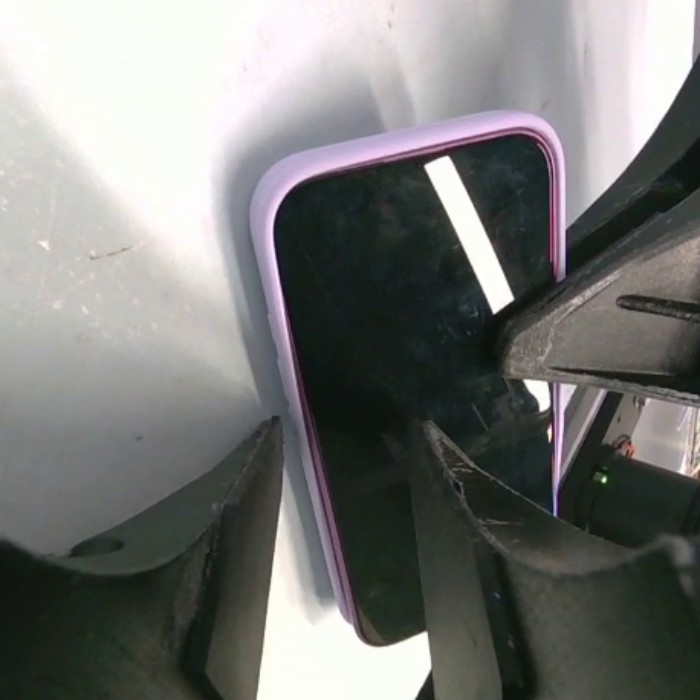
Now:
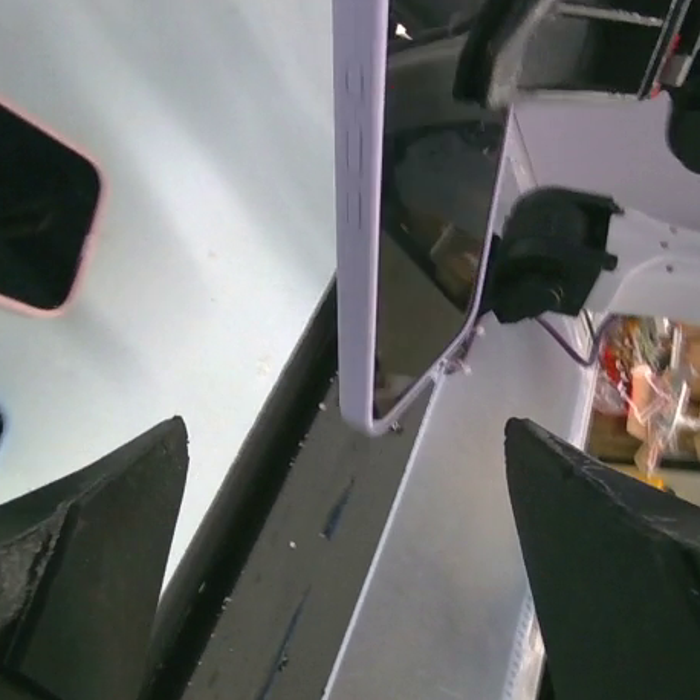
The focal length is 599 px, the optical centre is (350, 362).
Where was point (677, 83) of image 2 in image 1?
moved
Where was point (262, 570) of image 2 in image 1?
out of view
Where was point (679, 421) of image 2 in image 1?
out of view
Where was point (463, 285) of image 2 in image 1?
moved
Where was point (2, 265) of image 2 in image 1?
out of view
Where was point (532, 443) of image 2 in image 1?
on the gripper
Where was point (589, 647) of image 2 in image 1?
on the gripper
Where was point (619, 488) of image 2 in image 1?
on the gripper
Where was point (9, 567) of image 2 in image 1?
on the gripper
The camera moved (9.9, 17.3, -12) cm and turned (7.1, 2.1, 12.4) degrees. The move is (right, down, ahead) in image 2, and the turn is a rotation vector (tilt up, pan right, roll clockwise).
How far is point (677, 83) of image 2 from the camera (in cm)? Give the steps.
In image 1: it moved, so can't triangulate
Depth by eye: about 19.8 cm
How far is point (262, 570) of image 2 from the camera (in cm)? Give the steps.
In image 1: out of view, so can't triangulate
Depth by eye: about 35.3 cm
